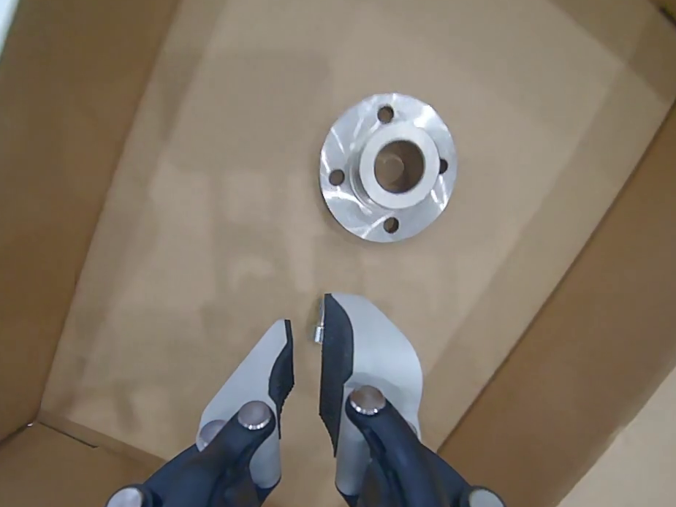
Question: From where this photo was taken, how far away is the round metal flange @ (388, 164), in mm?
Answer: Its depth is about 145 millimetres.

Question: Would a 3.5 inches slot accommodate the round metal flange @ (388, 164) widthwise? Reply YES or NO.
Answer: YES.

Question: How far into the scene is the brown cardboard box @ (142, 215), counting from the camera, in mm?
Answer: I'd estimate 152 millimetres.

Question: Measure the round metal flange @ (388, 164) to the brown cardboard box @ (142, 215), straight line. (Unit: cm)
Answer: Around 11 centimetres.

